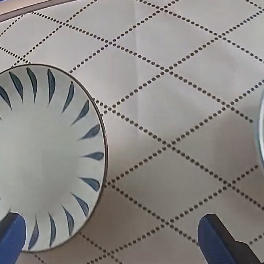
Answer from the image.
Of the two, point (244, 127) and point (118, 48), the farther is point (118, 48).
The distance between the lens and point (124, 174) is 0.211 m.
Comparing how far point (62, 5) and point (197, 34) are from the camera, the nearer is point (197, 34).
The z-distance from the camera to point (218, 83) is 0.203 m.
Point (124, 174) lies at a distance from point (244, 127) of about 0.110 m.
